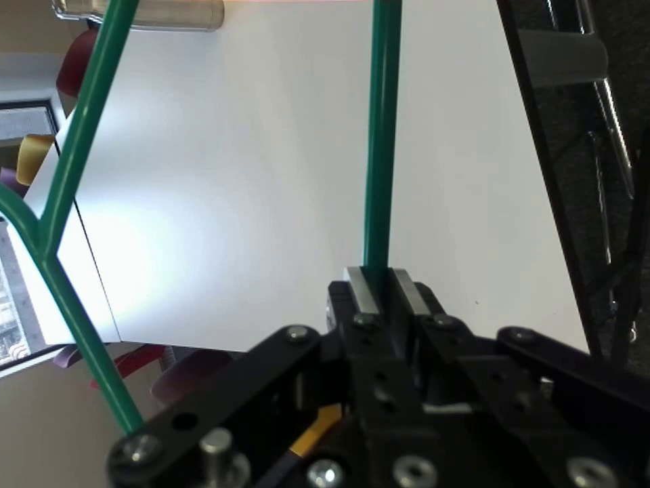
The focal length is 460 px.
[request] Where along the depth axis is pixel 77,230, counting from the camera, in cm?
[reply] 162.5 cm
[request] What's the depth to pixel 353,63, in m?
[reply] 0.584 m
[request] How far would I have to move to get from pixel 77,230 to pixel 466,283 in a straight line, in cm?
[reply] 151.4 cm
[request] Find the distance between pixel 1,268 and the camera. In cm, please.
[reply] 271.5 cm
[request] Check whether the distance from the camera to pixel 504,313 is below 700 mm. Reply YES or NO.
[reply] YES
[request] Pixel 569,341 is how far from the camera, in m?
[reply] 0.491 m
